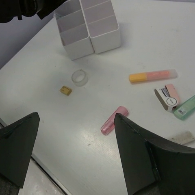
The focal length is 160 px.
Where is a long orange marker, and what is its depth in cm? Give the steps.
Location: (153, 76)
Opposite edges: (129, 79), (176, 72)
Span in the image = √((176 − 129)² + (79 − 72)²) = 48 px
Real span ≈ 12.0 cm
Distance = focal length × real span / span in the image = 160 × 12.0 / 48 = 40.0 cm
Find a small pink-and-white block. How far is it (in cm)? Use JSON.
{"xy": [166, 97], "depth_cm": 36.5}
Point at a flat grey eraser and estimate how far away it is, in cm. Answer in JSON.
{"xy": [182, 138], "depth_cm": 32.5}
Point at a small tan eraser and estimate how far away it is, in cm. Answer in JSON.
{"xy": [65, 90], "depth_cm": 50.0}
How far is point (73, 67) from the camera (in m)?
0.56
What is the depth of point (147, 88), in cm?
42.3
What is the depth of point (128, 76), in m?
0.46
